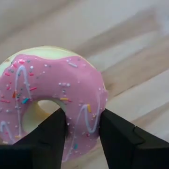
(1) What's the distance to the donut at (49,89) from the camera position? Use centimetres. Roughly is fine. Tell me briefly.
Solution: 8 centimeters or so.
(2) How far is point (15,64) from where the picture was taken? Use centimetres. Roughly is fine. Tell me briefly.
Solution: 8 centimeters.
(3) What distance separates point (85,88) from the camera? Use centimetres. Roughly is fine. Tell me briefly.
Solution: It's about 9 centimeters away.
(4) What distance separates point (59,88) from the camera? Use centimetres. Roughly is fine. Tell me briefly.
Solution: Looks like 8 centimeters.
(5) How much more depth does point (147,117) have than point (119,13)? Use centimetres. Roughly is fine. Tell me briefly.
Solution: Point (147,117) sits 3 centimeters further back.
